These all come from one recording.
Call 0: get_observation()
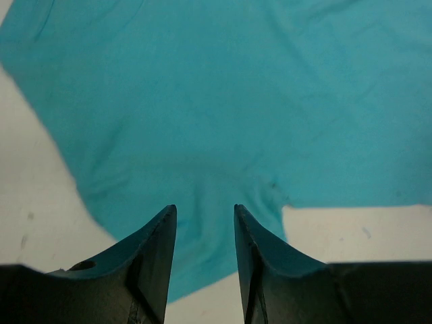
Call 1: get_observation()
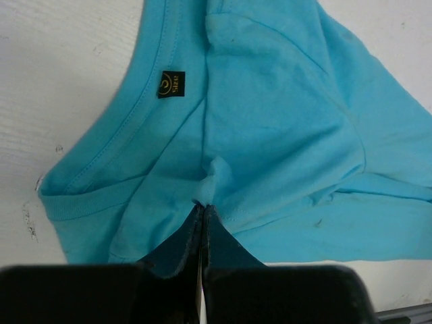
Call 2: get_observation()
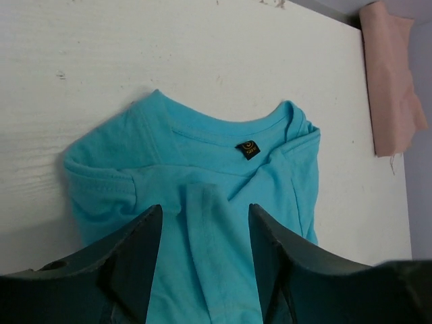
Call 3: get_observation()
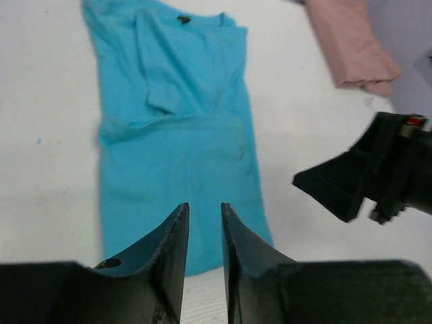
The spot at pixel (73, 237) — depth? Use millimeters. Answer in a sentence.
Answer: The spot at pixel (73, 237) is at a depth of 268 mm.
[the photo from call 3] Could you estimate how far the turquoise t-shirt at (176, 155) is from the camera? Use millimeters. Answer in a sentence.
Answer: Looking through the camera, the turquoise t-shirt at (176, 155) is about 339 mm away.
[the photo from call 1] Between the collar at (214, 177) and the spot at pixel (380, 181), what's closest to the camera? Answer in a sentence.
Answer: Measured from the camera, the closer of the collar at (214, 177) and the spot at pixel (380, 181) is the collar at (214, 177).
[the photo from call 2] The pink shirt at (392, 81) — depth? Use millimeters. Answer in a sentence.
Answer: The camera sees the pink shirt at (392, 81) at a depth of 454 mm.
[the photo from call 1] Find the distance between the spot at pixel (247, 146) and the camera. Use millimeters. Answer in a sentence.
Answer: Seen from the camera, the spot at pixel (247, 146) lies at a depth of 206 mm.
